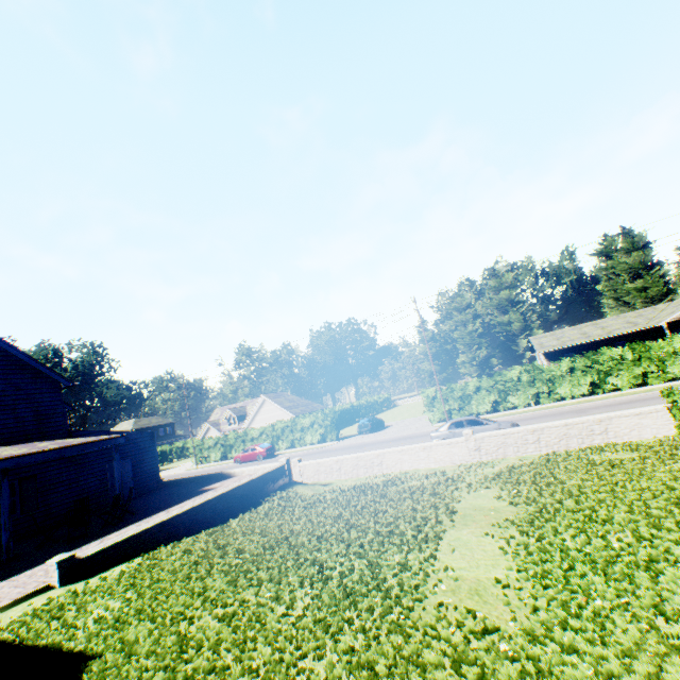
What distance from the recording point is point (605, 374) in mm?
26953

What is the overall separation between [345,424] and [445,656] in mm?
54015

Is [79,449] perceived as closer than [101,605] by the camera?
No

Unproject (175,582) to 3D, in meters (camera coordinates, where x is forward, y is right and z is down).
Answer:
(7.11, -3.43, 5.07)

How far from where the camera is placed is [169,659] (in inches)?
179

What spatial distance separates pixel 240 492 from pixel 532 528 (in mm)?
11729

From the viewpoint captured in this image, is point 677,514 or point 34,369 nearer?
point 677,514

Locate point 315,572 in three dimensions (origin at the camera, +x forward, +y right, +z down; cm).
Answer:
(613, -45, 419)

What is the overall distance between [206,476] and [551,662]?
19915mm

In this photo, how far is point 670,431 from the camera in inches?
516

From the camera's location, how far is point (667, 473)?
8.08 metres

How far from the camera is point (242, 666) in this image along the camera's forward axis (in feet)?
13.4

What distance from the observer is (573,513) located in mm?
6906

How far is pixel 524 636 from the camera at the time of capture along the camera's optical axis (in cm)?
368

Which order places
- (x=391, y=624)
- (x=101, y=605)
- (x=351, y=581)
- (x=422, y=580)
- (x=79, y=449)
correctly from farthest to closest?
(x=79, y=449)
(x=101, y=605)
(x=351, y=581)
(x=422, y=580)
(x=391, y=624)

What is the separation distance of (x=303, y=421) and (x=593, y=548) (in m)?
34.9

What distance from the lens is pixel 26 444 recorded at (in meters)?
14.2

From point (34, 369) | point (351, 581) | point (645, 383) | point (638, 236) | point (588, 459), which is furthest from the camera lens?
point (638, 236)

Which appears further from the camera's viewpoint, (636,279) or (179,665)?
(636,279)

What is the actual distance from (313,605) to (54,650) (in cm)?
442

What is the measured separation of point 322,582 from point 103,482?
18896 mm

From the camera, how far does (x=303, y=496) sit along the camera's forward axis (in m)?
15.3

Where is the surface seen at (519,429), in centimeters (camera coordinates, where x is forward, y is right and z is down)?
(1531, 806, 404)
